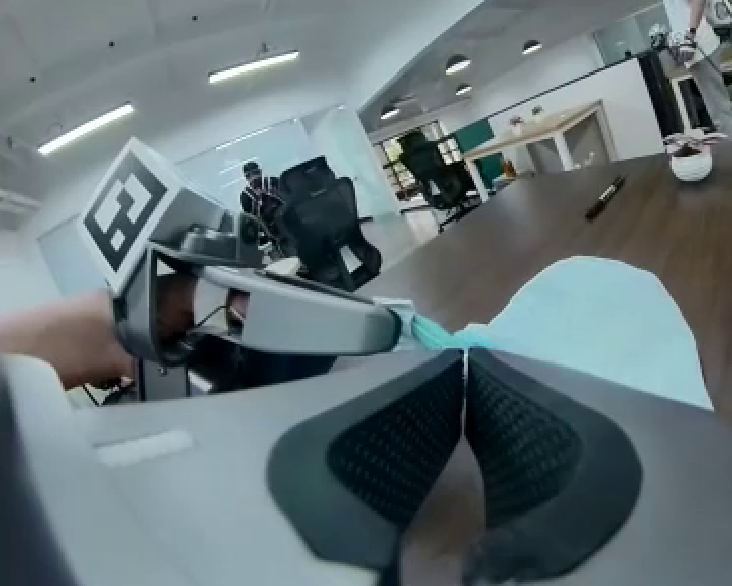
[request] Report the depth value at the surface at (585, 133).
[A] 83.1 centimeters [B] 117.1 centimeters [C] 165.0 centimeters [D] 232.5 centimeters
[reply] C
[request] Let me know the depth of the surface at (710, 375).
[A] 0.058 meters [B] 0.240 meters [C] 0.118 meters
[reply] C
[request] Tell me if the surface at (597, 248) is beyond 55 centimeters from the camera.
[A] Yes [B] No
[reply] B
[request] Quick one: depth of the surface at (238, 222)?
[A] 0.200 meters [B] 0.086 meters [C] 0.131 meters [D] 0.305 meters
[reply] A
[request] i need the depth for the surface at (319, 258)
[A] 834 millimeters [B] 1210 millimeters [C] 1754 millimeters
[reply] C
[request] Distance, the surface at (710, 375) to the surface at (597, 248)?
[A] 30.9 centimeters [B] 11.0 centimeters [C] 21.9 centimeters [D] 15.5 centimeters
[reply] C
